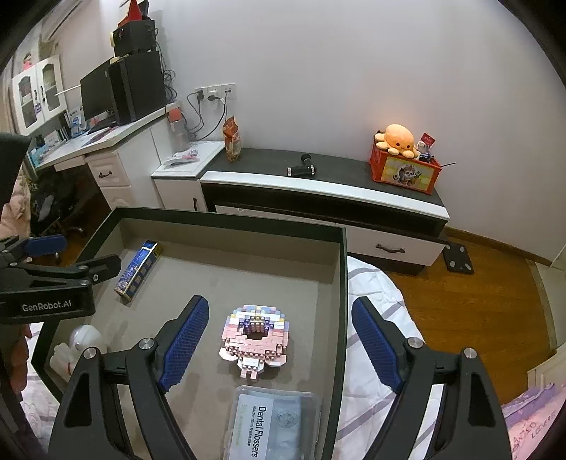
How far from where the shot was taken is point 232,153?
1.02 meters

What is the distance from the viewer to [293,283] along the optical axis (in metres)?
0.21

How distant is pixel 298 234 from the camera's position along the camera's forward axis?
20.4cm

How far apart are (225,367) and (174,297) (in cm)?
9.1

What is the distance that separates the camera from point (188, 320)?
0.293 feet

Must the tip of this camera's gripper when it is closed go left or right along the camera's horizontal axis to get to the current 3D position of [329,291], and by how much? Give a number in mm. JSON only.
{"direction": "right", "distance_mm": 48}

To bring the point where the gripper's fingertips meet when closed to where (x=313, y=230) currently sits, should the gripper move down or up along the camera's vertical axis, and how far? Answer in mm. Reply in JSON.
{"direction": "up", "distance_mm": 48}

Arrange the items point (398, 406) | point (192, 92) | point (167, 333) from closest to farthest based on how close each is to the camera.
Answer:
point (398, 406) < point (167, 333) < point (192, 92)

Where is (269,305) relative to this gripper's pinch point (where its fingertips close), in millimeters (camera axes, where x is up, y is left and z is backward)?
(-23, 10, -70)

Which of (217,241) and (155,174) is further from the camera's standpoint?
(155,174)

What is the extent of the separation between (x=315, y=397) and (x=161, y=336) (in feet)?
0.34

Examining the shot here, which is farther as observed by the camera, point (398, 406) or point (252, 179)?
point (252, 179)

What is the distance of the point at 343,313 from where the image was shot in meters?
0.14

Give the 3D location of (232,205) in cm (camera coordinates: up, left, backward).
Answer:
(17.7, 22.1, -101.1)

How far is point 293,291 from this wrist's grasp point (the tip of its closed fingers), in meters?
0.08

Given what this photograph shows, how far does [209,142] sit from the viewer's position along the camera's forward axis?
1138 mm

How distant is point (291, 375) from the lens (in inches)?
6.06

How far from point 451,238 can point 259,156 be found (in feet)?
4.61

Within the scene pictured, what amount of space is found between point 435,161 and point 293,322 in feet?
3.51

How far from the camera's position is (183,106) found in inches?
39.63

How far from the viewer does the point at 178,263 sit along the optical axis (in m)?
0.23

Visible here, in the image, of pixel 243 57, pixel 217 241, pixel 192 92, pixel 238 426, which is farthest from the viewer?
pixel 192 92

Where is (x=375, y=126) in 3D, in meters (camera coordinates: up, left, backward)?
(0.585, -0.489, -0.909)

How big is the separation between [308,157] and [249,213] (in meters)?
0.40

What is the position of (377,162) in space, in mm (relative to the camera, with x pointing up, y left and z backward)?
(362, -449, -869)

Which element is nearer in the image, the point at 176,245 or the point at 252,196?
the point at 176,245

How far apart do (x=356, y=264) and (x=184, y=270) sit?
7.60 inches
